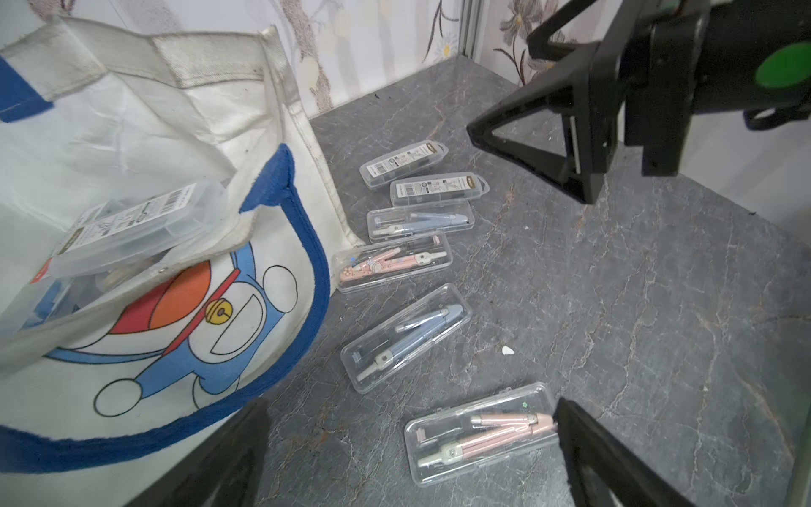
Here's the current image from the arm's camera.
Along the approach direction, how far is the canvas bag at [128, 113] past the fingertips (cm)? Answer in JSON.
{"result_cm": 17.2}
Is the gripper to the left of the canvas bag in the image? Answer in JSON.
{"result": false}
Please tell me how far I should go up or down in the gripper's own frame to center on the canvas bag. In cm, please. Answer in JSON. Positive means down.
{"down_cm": -7.8}
